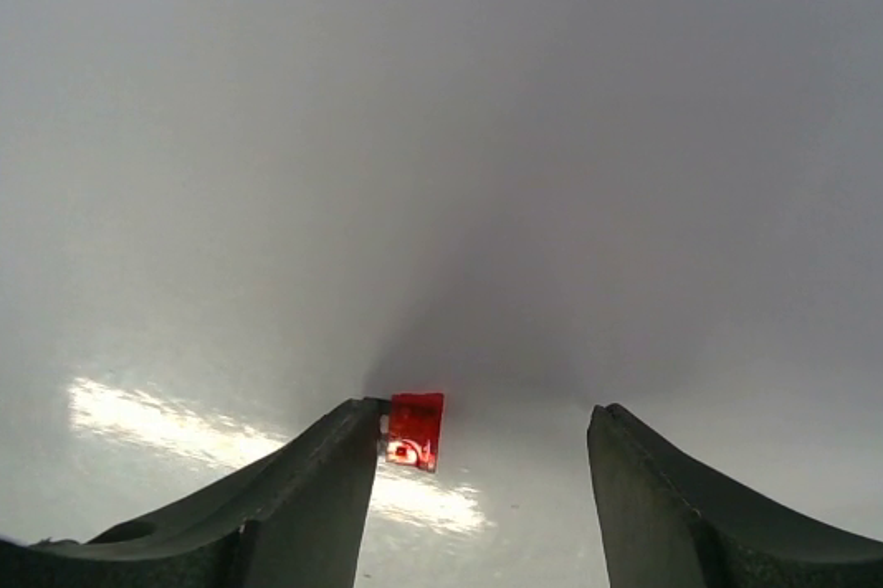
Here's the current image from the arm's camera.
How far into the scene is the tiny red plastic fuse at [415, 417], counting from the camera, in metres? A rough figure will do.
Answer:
0.15
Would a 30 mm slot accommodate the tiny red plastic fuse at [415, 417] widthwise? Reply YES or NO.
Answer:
YES
